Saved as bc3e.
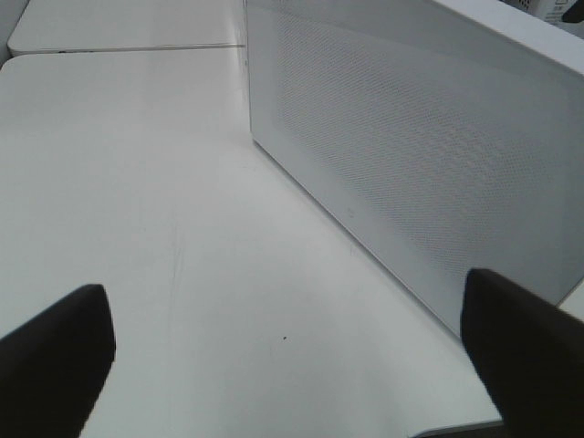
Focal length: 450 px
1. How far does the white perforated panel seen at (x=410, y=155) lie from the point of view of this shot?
about 34 cm
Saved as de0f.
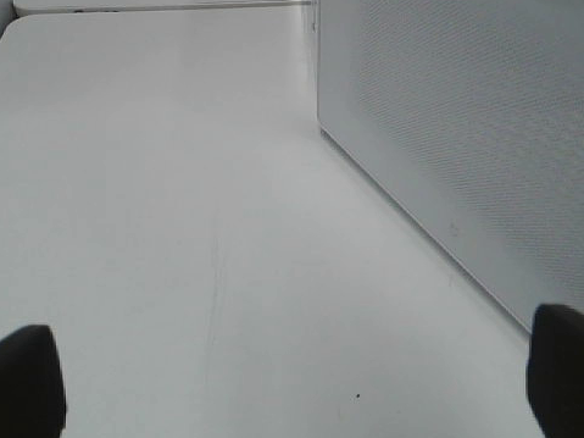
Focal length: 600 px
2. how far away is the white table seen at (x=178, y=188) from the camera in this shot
about 50 cm
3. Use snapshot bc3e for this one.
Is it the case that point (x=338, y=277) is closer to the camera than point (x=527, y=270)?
no
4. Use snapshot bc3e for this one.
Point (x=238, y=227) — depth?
about 47 cm
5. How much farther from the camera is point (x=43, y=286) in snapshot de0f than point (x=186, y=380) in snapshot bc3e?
8 cm
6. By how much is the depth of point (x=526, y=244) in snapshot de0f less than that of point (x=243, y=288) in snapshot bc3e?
6 cm
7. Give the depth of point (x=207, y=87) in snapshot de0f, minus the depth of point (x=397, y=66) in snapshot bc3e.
28 cm
